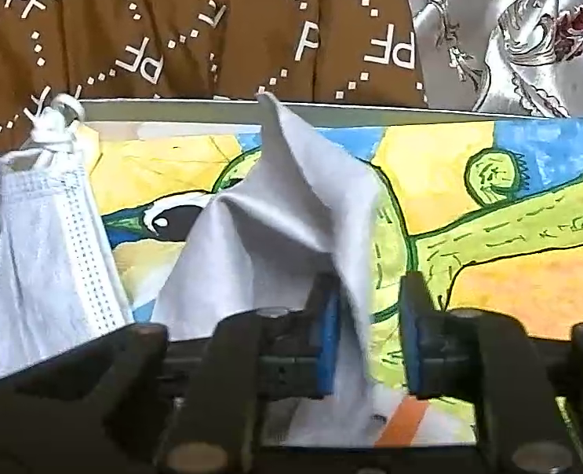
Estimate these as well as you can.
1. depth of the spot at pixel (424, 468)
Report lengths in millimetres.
61 millimetres
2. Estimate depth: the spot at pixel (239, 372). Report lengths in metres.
0.085 metres
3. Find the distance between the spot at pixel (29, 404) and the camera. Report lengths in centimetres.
7.0 centimetres
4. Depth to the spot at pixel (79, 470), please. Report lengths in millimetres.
58 millimetres
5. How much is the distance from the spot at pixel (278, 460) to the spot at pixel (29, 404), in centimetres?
3.4 centimetres
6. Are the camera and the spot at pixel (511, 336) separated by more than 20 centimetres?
No
